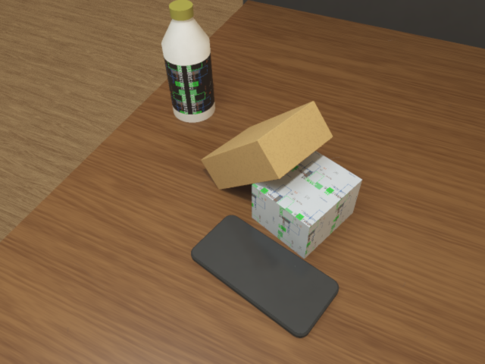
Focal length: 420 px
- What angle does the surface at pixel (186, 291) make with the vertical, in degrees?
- 90°
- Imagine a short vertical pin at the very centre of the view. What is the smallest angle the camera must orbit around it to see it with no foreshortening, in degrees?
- 48°
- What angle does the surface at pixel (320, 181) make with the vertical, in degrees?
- 90°
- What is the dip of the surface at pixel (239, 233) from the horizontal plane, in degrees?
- 0°
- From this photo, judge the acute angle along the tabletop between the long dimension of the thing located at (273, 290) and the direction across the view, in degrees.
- 39°
